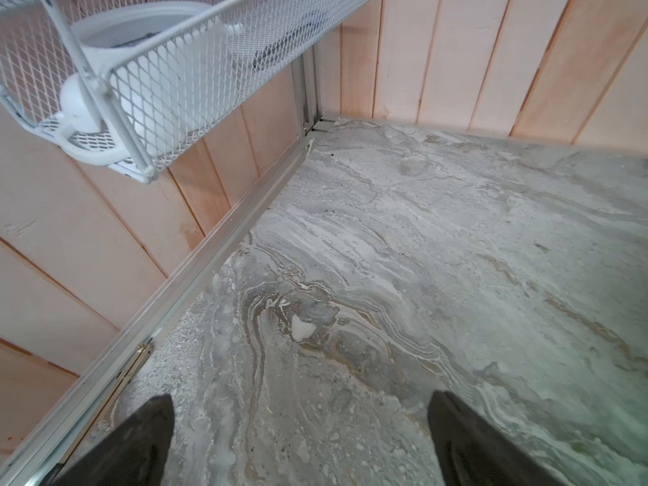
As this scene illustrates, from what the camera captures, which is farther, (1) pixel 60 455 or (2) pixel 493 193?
(2) pixel 493 193

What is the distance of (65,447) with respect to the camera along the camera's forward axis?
164 mm

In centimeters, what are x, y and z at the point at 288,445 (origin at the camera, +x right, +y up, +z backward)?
(-2.2, -11.8, -16.5)

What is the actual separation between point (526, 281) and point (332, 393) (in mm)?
171

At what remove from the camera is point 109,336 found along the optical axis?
0.258 m

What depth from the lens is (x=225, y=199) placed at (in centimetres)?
34.9

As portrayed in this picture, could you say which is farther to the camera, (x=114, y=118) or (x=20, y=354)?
(x=20, y=354)

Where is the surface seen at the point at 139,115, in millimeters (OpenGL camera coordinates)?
(-81, 52, -114)

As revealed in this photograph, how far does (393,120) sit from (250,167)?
0.746ft

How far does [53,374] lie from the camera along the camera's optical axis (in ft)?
0.720

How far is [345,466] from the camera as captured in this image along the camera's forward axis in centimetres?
15.8

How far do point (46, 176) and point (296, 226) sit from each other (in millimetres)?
202

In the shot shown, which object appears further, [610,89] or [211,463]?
[610,89]

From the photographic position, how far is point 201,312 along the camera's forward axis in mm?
225

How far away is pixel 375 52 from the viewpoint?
0.380m

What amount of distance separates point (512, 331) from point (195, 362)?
232 mm

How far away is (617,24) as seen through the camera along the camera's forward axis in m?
0.286
